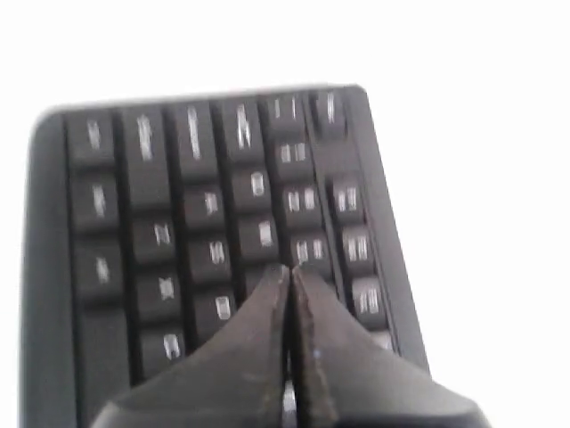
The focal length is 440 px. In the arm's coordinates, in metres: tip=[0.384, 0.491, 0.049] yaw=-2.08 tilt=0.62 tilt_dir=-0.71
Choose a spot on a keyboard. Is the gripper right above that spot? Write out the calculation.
Keyboard: pixel (160, 196)
Spot straight below the gripper: (263, 315)
Error right in the image ≈ -0.042 m
Error up in the image ≈ 0.043 m
Image right, in the arm's axes = (cos(yaw), sin(yaw)) = (cos(-2.08), sin(-2.08)) = (-0.487, -0.873)
Image up, in the arm's axes = (-sin(yaw), cos(yaw)) = (0.873, -0.487)
Move = error right × image right + error up × image up = -0.042 × (-0.487, -0.873) + 0.043 × (0.873, -0.487) = (0.058, 0.016) m
New position = tip + move = (0.384, 0.491) + (0.058, 0.016) = (0.442, 0.507) m
Length of the move = √(0.058² + 0.016²) = 0.060 m
Lined up (within 0.02 m)? 0.060 ≥ 0.02, so no
